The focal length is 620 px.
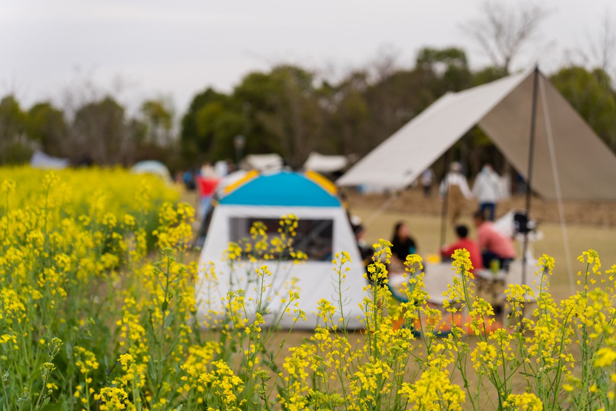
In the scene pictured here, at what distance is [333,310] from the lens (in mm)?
2248

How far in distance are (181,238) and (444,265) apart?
3692 millimetres

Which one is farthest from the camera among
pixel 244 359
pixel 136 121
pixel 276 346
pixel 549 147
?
pixel 136 121

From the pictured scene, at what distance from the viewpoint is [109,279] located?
12.7 feet

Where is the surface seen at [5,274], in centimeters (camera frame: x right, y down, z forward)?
(-163, 37, 334)

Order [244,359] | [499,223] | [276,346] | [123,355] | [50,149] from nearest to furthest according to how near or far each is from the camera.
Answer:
[123,355] < [244,359] < [276,346] < [499,223] < [50,149]

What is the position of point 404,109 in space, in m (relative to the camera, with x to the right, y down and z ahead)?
(5.63, -5.56, 36.06)

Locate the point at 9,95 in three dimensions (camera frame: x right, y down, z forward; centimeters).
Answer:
(-629, -232, 1306)

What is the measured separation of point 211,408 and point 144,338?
1.00 m

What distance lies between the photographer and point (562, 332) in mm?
2227

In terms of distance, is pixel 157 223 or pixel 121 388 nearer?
pixel 121 388

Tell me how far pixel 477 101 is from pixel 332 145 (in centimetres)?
3543

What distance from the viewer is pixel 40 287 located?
343 cm

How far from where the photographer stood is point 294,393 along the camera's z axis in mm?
2344

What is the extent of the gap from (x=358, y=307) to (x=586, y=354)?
4392 millimetres

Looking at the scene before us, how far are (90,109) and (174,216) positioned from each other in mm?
26804

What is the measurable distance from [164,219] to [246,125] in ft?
159

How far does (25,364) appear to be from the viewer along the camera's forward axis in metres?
3.10

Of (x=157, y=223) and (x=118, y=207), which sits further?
(x=157, y=223)

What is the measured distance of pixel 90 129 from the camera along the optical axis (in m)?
27.0

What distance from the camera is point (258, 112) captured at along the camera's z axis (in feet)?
162

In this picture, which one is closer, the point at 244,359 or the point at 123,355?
the point at 123,355

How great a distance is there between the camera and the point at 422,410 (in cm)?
199
